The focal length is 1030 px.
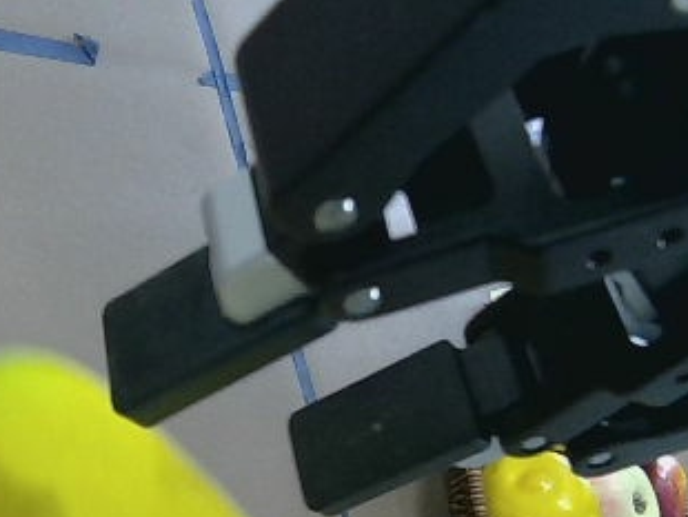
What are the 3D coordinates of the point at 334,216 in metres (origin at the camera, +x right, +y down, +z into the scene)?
(-0.001, -0.005, 0.116)

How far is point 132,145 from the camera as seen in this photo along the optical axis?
19.10 inches

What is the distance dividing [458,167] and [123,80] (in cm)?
39.2

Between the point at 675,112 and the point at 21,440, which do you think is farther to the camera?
the point at 21,440

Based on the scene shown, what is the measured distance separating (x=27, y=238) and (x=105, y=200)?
0.169ft

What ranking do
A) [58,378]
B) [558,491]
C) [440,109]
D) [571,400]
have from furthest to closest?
[558,491] > [58,378] > [571,400] > [440,109]

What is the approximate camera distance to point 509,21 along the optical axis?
98 millimetres

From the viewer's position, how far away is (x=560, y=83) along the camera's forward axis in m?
0.133

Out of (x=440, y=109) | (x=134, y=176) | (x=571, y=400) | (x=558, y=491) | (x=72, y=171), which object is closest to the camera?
(x=440, y=109)

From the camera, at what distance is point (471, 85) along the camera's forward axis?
0.104m

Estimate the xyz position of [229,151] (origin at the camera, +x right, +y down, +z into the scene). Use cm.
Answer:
(-6.0, -5.5, 54.4)

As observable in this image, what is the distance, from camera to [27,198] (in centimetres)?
42.2

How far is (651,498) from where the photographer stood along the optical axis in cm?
62.9

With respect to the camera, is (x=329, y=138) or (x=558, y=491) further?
(x=558, y=491)

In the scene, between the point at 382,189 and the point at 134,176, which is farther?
the point at 134,176

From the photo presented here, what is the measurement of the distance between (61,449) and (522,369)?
8.3 cm

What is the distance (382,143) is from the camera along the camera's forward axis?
10.8cm

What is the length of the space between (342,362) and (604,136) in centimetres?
43.9

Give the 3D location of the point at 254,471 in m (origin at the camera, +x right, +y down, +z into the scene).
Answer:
(-0.042, 0.099, 0.475)

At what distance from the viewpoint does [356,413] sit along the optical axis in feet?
0.627

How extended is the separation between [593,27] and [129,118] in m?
0.411

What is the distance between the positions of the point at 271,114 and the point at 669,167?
4.6 centimetres

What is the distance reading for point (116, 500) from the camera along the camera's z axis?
0.174 m
